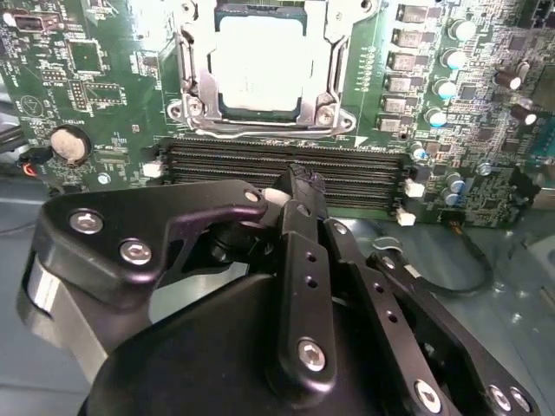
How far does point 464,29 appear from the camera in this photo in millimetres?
152

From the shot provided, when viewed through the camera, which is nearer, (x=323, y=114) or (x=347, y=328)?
(x=347, y=328)

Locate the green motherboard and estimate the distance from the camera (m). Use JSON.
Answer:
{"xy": [87, 105], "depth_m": 0.192}

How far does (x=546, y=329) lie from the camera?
14.7cm

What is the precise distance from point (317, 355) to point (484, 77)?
16.9 cm

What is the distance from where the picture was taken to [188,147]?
200mm

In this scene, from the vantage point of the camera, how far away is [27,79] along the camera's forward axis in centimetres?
18.6

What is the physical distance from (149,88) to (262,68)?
0.209 ft

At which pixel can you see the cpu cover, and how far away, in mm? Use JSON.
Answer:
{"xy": [192, 81], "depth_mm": 175}

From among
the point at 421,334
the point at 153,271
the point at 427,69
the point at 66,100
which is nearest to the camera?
the point at 153,271

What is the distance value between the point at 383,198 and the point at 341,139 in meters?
0.05

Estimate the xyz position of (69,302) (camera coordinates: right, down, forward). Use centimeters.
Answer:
(-3.9, 1.8, 6.5)

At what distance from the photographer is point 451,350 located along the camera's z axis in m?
0.09

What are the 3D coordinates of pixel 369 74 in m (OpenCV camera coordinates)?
(0.047, -0.066, 0.172)

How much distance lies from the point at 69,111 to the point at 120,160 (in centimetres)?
3.8

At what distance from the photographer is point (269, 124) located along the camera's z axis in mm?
185

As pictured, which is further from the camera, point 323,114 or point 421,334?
point 323,114

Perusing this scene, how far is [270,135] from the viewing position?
0.19 m

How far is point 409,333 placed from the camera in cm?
8.1
